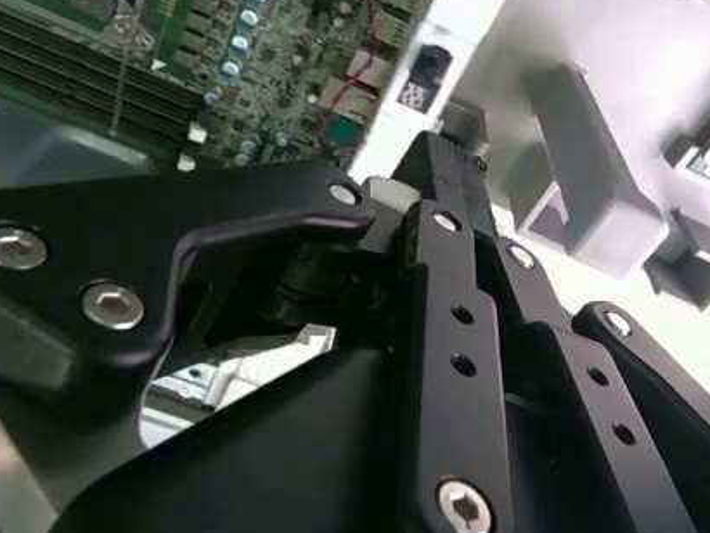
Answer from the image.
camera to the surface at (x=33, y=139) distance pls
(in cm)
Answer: I'd estimate 35.7 cm.
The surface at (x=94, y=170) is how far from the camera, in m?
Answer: Somewhere near 0.363 m.
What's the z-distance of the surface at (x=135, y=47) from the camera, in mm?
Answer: Around 345 mm.
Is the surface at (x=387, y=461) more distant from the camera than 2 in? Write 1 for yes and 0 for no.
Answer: 1
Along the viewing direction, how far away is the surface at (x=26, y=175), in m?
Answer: About 0.337 m.
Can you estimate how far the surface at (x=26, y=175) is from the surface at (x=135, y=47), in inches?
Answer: Close to 3.2 in.
